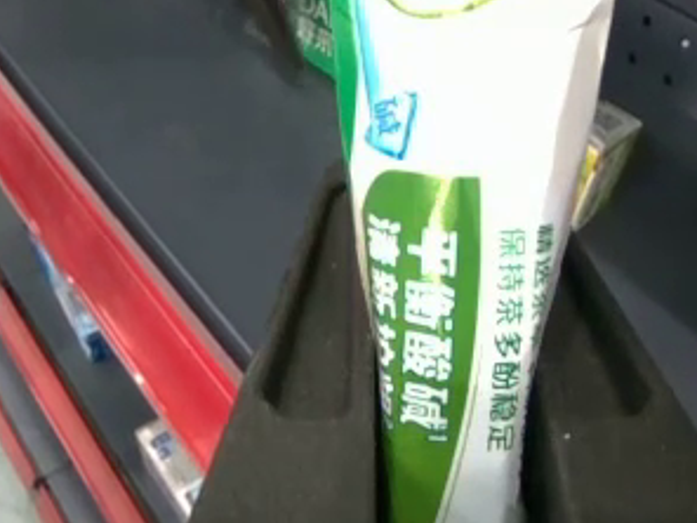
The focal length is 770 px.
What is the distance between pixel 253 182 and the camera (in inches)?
14.25

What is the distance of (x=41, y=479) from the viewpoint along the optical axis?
1086 millimetres

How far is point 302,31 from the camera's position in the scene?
1.378 feet

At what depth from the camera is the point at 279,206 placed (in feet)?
1.155

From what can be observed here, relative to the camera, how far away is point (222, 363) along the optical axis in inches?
11.09

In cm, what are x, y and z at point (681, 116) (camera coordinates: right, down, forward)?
(18.5, -8.0, 41.5)

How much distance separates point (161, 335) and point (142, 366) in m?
0.027

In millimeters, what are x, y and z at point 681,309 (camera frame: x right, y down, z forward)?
(145, 21, 330)

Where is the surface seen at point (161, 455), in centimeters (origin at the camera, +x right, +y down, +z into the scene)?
(-15.5, 16.0, 65.6)

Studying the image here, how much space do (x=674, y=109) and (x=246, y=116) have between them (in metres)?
0.238

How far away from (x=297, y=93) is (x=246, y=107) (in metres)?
0.030

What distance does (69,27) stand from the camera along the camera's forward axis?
0.436m

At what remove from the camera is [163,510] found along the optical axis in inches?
26.40

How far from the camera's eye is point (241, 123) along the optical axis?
0.391 m

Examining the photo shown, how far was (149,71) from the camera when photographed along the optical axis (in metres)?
0.415
